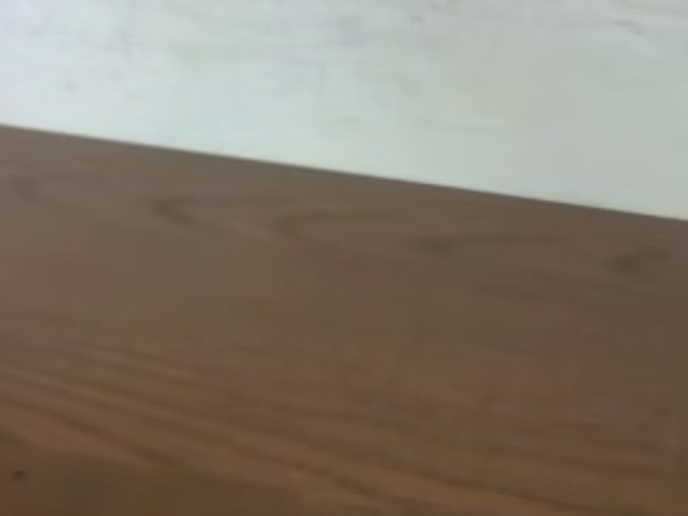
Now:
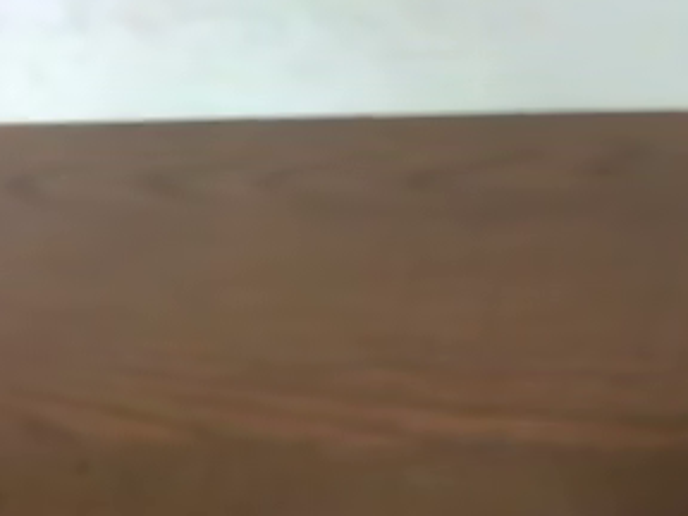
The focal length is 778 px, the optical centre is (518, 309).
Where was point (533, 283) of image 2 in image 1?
[538, 362]
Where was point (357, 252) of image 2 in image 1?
[358, 303]
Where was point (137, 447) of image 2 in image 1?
[84, 464]
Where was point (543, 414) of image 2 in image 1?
[534, 497]
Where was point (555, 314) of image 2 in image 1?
[557, 396]
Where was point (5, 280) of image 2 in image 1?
out of view
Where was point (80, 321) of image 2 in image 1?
[51, 325]
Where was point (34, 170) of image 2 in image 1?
[40, 174]
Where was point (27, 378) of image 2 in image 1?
out of view
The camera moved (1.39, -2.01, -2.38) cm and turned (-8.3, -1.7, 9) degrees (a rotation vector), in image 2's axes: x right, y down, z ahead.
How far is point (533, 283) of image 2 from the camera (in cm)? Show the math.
Match in image 1: (538, 362)
Lens distortion: small
Without the rotation = (538, 362) rotated by (8.3, 1.7, -9) degrees = (560, 244)
Shift in y = 244 - 283 = -39 px
Pixels from centre = 244 - 309 = -65 px
Depth = (focal length * move down - pixels from centre * move ahead) / shift = (778 * (-2.01) - (-65) * (-2.38)) / (-39) = (-1563.78 - 154.7) / (-39) = -1718.48 / (-39) = 44.1 cm
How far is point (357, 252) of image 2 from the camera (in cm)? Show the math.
Match in image 1: (358, 303)
Lens distortion: small
Without the rotation = (358, 303) rotated by (8.3, 1.7, -9) degrees = (373, 214)
Shift in y = 214 - 252 = -38 px
Pixels from centre = 214 - 309 = -95 px
Depth = (focal length * move down - pixels from centre * move ahead) / shift = (778 * (-2.01) - (-95) * (-2.38)) / (-38) = (-1563.78 - 226.1) / (-38) = -1789.88 / (-38) = 47.1 cm
